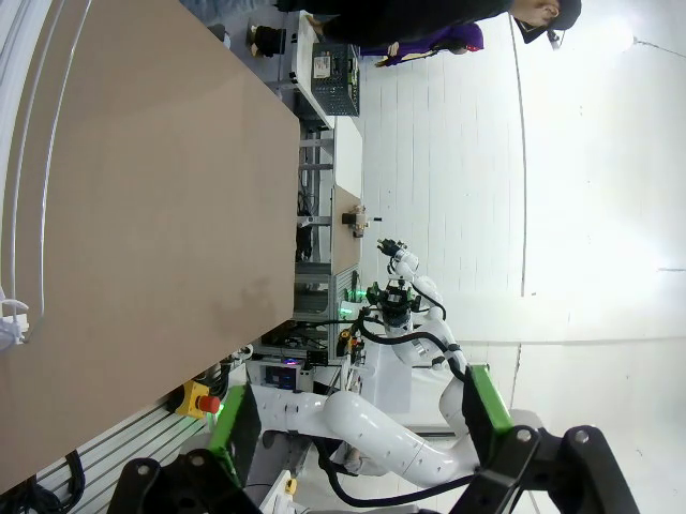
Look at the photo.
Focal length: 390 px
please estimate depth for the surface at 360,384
2.906 meters.
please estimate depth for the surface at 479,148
4.176 meters.
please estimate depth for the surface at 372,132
4.456 meters.
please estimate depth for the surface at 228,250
0.723 meters.
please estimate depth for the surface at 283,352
2.985 meters.
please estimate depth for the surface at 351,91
1.324 meters.
